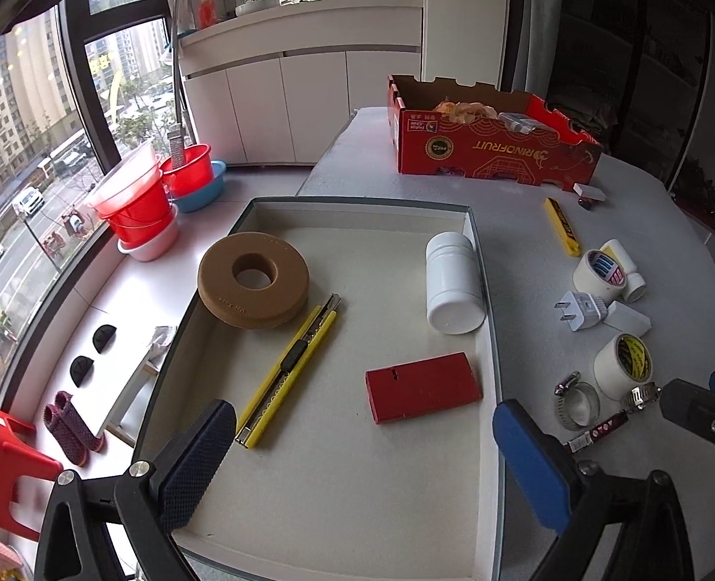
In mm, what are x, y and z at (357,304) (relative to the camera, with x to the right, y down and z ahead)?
(0, 10, 233)

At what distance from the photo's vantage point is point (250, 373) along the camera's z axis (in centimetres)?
19.9

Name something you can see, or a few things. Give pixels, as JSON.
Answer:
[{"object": "cork ring", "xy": [253, 285]}]

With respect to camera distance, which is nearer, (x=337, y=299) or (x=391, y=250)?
(x=337, y=299)

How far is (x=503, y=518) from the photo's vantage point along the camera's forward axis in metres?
0.11

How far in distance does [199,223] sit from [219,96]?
64.5 cm

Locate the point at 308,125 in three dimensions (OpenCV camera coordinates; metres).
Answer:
(-0.219, -0.740, 1.225)

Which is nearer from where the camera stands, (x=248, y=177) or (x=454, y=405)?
(x=454, y=405)

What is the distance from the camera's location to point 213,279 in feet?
0.66

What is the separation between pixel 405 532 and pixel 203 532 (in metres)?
0.12

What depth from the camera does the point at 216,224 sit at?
4.054 ft

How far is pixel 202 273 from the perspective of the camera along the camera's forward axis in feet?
0.65

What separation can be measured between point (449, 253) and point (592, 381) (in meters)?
0.15

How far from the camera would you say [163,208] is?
1074mm

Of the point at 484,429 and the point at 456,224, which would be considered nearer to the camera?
the point at 484,429

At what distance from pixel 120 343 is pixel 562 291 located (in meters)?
0.92

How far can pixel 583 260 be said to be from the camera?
229mm

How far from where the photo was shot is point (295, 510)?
0.460ft
